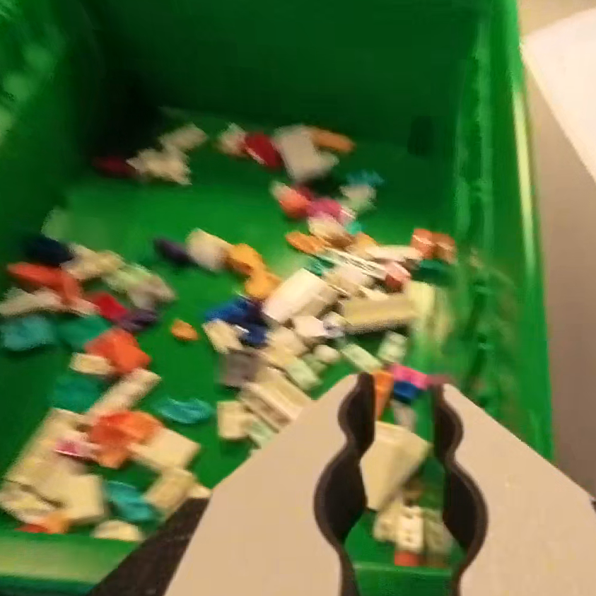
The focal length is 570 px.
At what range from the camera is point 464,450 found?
0.325 feet

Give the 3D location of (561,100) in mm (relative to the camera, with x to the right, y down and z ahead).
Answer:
(175, -124, 394)

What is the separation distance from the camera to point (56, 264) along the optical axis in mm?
289

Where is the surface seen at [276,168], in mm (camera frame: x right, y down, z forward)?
(-8, -64, 345)

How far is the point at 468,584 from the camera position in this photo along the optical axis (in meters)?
0.069

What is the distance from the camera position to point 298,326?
0.262m

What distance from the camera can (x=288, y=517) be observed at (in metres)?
0.087

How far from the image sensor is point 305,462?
0.101m

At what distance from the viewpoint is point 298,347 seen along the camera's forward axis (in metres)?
0.257

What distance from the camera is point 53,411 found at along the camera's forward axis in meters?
0.241

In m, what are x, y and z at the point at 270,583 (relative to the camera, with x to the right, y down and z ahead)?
(-0.004, 0.039, 0.073)

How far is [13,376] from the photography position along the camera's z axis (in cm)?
25.4
